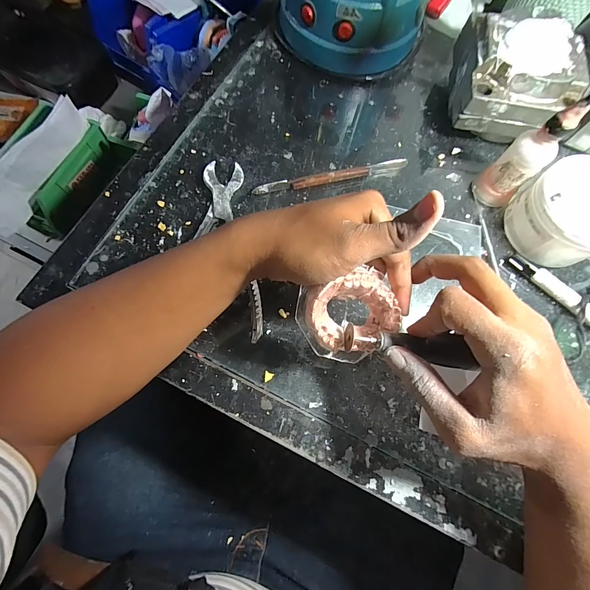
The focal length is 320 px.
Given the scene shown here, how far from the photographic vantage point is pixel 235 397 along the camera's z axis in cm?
28.3

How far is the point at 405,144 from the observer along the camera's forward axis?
370 millimetres

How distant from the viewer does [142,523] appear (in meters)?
0.407

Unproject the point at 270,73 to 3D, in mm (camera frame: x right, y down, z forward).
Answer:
(-31, -273, 392)

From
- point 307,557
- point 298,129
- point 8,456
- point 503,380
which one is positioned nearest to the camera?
point 503,380

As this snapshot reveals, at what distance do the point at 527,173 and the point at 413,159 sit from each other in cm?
11.2

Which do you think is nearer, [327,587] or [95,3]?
[327,587]

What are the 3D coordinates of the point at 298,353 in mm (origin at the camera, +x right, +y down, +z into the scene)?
(3, 54, 296)

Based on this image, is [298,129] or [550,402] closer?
[550,402]

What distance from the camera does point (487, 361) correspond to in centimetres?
18.6

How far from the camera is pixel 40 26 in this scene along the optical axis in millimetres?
552

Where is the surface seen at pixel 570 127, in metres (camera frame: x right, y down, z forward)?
(0.227, -0.138, 0.261)

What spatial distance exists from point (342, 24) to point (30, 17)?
0.590m

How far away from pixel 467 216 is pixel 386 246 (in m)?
0.203

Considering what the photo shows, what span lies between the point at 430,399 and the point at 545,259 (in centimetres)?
22.6

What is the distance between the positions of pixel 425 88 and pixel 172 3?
418 mm

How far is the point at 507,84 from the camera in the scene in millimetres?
315

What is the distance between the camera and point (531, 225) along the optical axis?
30.5 cm

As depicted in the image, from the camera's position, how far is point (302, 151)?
0.361 metres

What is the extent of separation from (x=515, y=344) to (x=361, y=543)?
1.376ft

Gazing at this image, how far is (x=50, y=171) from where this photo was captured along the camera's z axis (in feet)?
1.487

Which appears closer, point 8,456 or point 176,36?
point 8,456

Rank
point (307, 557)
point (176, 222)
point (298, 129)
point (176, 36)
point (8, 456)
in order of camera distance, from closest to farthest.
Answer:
point (8, 456) → point (176, 222) → point (298, 129) → point (307, 557) → point (176, 36)
